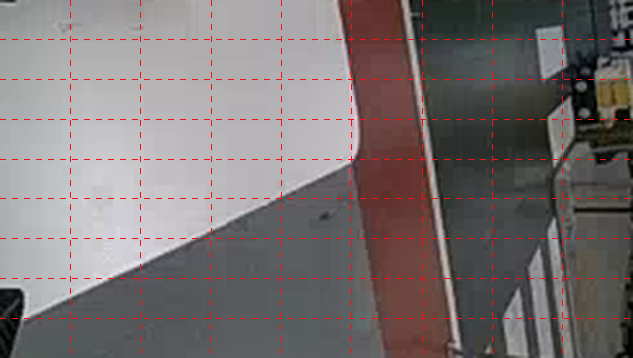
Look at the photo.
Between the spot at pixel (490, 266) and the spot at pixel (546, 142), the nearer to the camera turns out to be the spot at pixel (490, 266).
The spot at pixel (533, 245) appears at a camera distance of five hundred thirty-five centimetres.
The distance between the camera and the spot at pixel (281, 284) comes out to one hundred eighty-five centimetres.
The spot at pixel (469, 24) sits four hundred five centimetres from the camera.
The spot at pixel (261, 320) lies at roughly one hundred seventy-four centimetres from the camera.
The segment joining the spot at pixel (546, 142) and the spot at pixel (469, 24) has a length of two hundred seventy-one centimetres.
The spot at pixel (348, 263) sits two hundred twenty-six centimetres from the camera.
